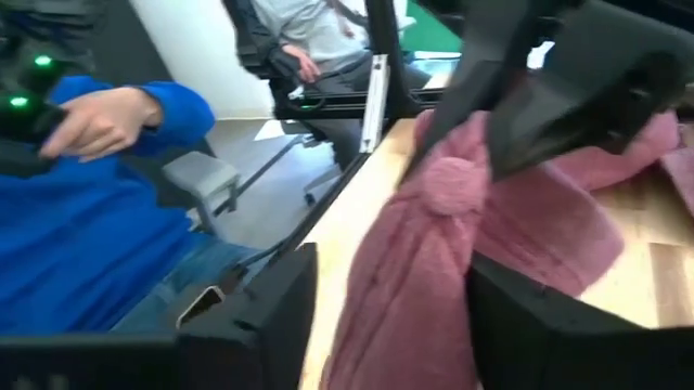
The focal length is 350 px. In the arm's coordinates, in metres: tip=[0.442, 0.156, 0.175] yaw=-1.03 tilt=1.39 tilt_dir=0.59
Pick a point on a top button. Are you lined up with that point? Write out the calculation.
Top button: at (445, 189)
Spot straight below the gripper: (387, 254)
Offset right in the image ≈ 0.020 m
Offset up in the image ≈ -0.004 m
Image right, in the arm's axes = (cos(yaw), sin(yaw)) = (cos(-1.03), sin(-1.03)) = (0.515, -0.857)
Image up, in the arm's axes = (-sin(yaw), cos(yaw)) = (0.857, 0.515)
Move = offset right · image right + offset up · image up = 0.020 · (0.515, -0.857) + (-0.004) · (0.857, 0.515) = (0.007, -0.019) m
Target = tip + move = (0.442, 0.156) + (0.007, -0.019) = (0.449, 0.137) m
Distance to move = √(0.007² + (-0.019)²) = 0.02025 m
Lined up (within 0.02 m)? 0.02025 ≥ 0.02, so no
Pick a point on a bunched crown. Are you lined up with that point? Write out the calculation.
Bunched crown: at (401, 271)
Spot straight below the gripper: (387, 254)
Offset right in the image ≈ 0.005 m
Offset up in the image ≈ -0.017 m
Image right, in the arm's axes = (cos(yaw), sin(yaw)) = (cos(-1.03), sin(-1.03)) = (0.515, -0.857)
Image up, in the arm's axes = (-sin(yaw), cos(yaw)) = (0.857, 0.515)
Move = offset right · image right + offset up · image up = 0.005 · (0.515, -0.857) + (-0.017) · (0.857, 0.515) = (-0.012, -0.013) m
Target = tip + move = (0.442, 0.156) + (-0.012, -0.013) = (0.430, 0.143) m
Distance to move = √((-0.012)² + (-0.013)²) = 0.018 m
Lined up (within 0.02 m)? 0.018 < 0.02, so yes
